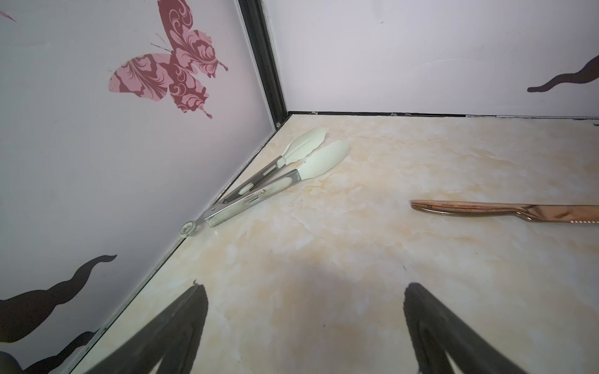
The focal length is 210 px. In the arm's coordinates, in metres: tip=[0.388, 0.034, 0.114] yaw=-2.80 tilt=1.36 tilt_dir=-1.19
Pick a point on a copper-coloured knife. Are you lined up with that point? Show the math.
Copper-coloured knife: at (533, 213)
Going straight down, the gripper lands at: (326, 362)
Error right in the image ≈ 0.216 m
Error up in the image ≈ 0.096 m
Image right, in the arm's axes = (cos(yaw), sin(yaw)) = (cos(-2.80), sin(-2.80)) = (-0.942, -0.335)
Image up, in the arm's axes = (-sin(yaw), cos(yaw)) = (0.335, -0.942)
Move = error right × image right + error up × image up = 0.216 × (-0.942, -0.335) + 0.096 × (0.335, -0.942) = (-0.171, -0.163) m
Goal = tip + move = (0.388, 0.034) + (-0.171, -0.163) = (0.217, -0.129) m
Distance to move = √((-0.171)² + (-0.163)²) = 0.236 m
Lined up (within 0.02 m)? 0.236 ≥ 0.02, so no
